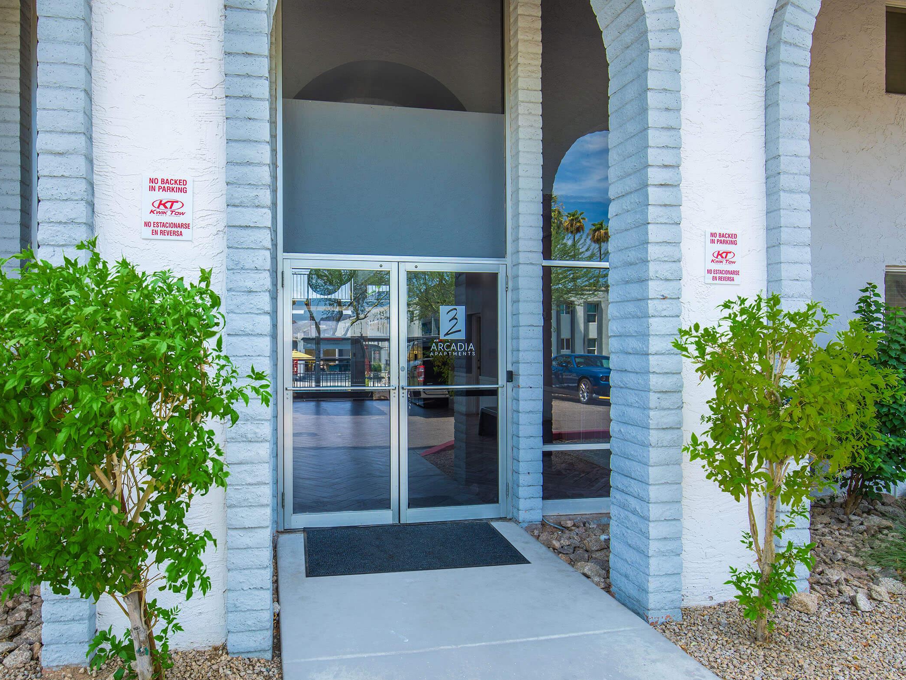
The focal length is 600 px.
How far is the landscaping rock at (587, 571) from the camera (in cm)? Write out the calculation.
Edge pixels: (578, 562), (604, 578)
True size: about 22.1 cm
Size in pixels = sqrt((604 - 578)^2 + (578 - 562)^2) = 31 px
Distance = focal length * true size / size in pixels = 600 * 22.1 / 31 = 427.7 cm
